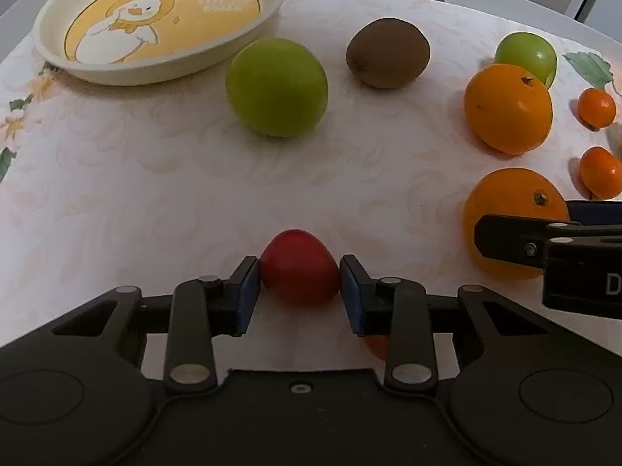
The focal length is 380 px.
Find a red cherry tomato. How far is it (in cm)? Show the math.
Location: (299, 269)
Edge pixels: (269, 243), (332, 298)
Apparent size = sqrt((332 - 269)^2 + (298 - 243)^2) = 84 px
True size: about 3.4 cm
Distance = focal length * true size / apparent size = 380 * 3.4 / 84 = 15.4 cm
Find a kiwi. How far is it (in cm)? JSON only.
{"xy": [388, 53], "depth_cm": 22.2}
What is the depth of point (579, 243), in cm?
8.6
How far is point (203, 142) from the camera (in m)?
0.21
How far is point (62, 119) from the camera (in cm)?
21.0
